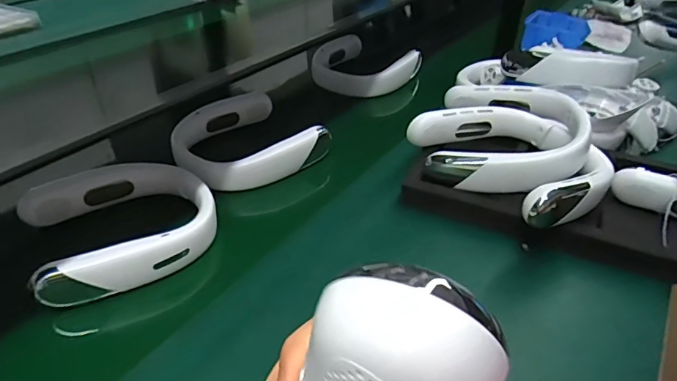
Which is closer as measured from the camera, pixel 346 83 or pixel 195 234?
pixel 195 234

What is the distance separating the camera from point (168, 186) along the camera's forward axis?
0.62m

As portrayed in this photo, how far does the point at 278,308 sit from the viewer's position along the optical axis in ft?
1.58

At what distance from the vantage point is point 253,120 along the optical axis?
79.8 centimetres

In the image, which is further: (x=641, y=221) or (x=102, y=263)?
(x=641, y=221)

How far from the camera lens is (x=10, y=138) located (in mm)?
1516

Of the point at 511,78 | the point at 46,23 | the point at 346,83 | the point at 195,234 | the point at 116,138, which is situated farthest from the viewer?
the point at 116,138

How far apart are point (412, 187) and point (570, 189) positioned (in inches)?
7.11

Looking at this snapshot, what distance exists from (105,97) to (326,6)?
4.160ft

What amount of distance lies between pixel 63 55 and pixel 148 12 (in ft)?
1.06

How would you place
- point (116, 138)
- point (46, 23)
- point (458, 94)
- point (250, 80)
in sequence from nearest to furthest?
point (458, 94)
point (46, 23)
point (116, 138)
point (250, 80)

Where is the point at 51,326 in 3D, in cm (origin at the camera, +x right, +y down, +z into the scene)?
(-29.8, 14.1, 49.7)

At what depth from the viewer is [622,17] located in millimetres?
1269

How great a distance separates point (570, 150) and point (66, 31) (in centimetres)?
120.5

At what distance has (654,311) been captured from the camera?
0.49 m

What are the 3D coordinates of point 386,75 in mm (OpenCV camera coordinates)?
(91, -219, 912)

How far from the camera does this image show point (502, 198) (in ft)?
1.96

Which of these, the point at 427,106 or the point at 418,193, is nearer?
the point at 418,193

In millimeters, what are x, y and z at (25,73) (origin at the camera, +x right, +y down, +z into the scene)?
(-931, -348, 1423)

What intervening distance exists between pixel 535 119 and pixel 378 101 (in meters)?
0.35

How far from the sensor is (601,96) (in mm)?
734

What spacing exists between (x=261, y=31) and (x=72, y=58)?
1019 millimetres

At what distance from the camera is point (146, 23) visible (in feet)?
4.68
